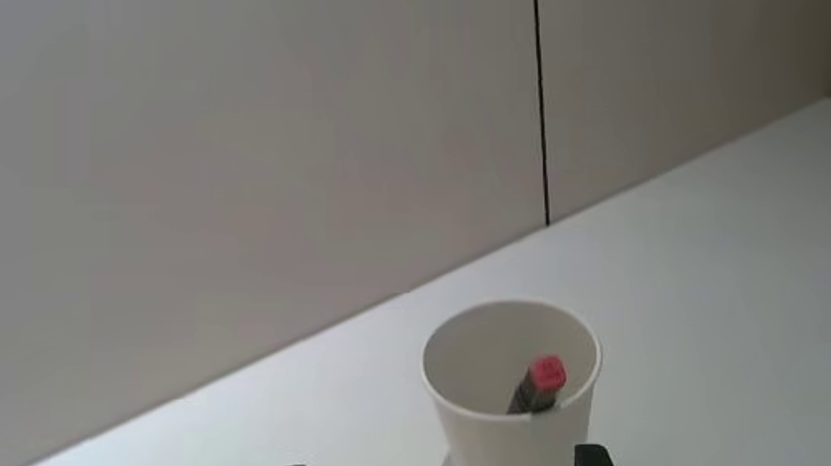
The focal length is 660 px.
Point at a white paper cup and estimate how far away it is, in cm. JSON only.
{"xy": [512, 461], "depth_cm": 30.5}
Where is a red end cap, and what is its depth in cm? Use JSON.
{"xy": [548, 370], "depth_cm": 25.2}
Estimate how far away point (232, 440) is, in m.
0.454
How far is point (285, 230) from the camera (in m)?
0.481
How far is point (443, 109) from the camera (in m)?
0.512
